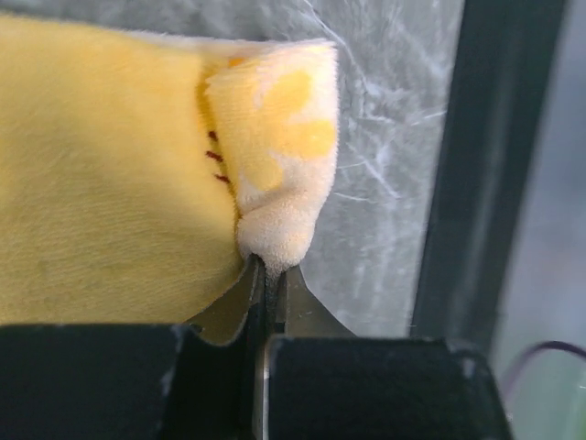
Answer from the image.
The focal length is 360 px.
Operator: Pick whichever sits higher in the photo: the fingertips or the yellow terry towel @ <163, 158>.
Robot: The yellow terry towel @ <163, 158>.
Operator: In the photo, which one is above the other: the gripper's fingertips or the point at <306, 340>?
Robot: The gripper's fingertips.
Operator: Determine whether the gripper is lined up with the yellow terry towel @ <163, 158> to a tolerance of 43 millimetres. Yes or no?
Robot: No.
